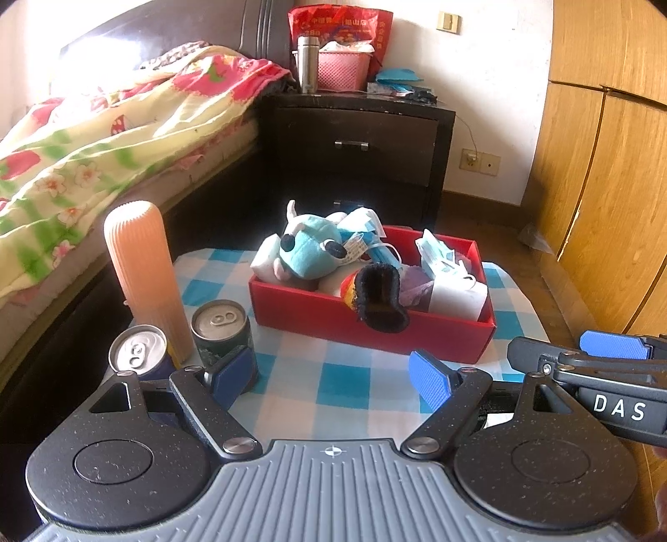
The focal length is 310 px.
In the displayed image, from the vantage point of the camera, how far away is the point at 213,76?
27.68 inches

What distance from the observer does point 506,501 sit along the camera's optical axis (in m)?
0.039

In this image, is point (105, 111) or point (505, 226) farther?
point (505, 226)

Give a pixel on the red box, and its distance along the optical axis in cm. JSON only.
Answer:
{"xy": [333, 322], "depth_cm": 34.7}

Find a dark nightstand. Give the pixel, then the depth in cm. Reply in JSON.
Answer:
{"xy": [363, 141], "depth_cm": 76.9}

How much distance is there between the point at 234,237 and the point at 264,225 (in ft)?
0.687

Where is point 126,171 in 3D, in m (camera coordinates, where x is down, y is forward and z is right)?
(-0.172, 0.387, -0.325)

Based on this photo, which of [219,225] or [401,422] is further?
[219,225]

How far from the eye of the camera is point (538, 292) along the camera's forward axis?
86.8 cm

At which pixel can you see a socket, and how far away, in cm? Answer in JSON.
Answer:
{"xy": [479, 161], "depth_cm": 109.1}

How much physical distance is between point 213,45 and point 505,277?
109.4 cm

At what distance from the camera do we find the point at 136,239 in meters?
0.214

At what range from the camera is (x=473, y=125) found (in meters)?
1.012

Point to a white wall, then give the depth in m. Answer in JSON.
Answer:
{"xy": [496, 83], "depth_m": 0.886}

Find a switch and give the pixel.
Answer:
(447, 20)

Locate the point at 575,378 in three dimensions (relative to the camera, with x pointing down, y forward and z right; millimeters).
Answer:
(37, 87, 91)

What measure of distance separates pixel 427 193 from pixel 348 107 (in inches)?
12.72

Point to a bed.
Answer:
(104, 137)

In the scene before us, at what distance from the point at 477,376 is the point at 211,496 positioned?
84 millimetres

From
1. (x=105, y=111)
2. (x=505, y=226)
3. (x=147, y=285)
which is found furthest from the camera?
(x=505, y=226)

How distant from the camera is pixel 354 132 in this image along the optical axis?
29.79 inches

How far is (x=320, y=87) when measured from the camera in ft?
2.777

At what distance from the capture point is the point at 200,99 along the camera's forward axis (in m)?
0.634
